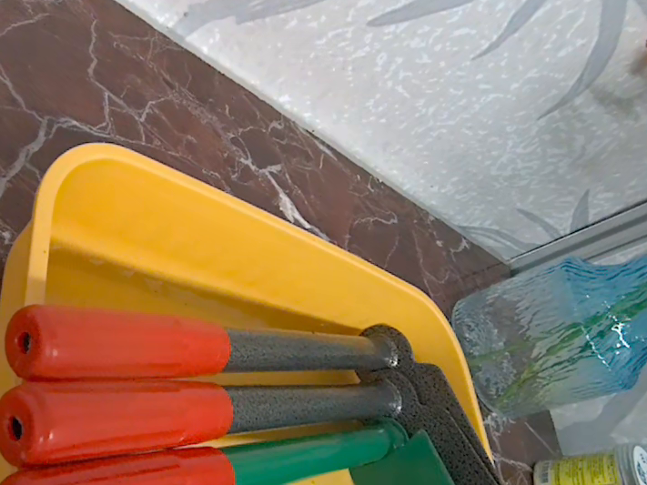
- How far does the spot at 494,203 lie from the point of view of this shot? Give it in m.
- 0.853 m.
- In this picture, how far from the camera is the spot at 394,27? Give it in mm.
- 596 mm.
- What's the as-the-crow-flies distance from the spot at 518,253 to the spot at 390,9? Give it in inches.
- 18.3 in.
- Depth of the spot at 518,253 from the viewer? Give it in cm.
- 94.8 cm.
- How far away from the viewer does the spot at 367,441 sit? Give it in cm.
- 39.8 cm.
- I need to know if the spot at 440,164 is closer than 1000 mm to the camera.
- Yes.
